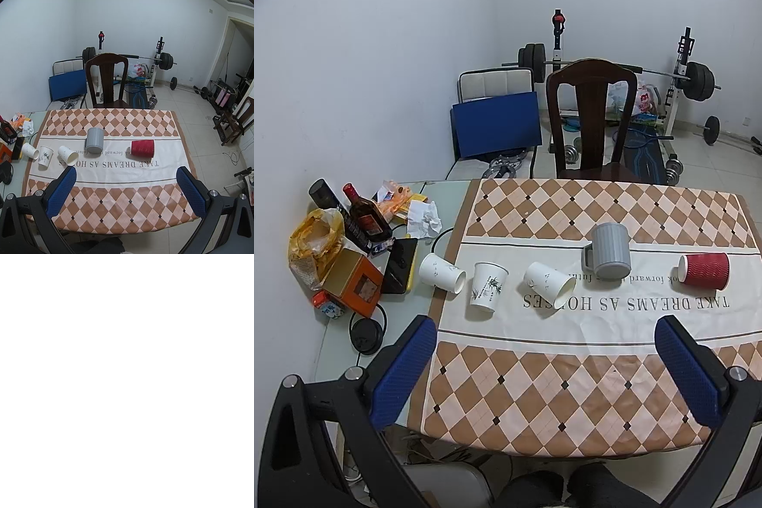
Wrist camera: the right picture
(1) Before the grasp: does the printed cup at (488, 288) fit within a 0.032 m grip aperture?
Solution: no
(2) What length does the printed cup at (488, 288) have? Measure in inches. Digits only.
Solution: 3.6
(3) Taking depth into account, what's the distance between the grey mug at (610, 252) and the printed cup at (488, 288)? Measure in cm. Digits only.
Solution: 25.2
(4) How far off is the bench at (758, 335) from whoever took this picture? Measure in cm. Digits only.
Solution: 44.7
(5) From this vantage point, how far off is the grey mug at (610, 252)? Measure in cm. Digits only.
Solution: 52.1
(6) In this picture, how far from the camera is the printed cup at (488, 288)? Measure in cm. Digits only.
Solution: 50.4
